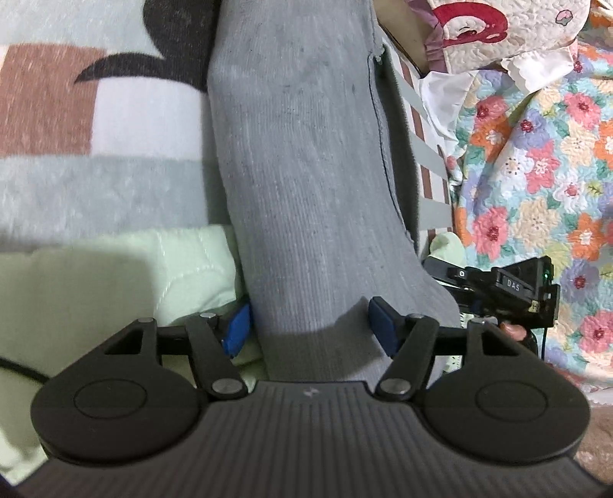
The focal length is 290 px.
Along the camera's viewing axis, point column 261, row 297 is 134mm out.
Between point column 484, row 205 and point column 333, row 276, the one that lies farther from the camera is point column 484, row 205.
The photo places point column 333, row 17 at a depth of 205mm.
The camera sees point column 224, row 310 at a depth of 131mm.
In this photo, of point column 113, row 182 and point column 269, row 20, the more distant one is point column 269, row 20.
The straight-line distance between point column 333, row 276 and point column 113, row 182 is 119mm.
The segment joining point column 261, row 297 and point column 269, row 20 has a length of 190mm.
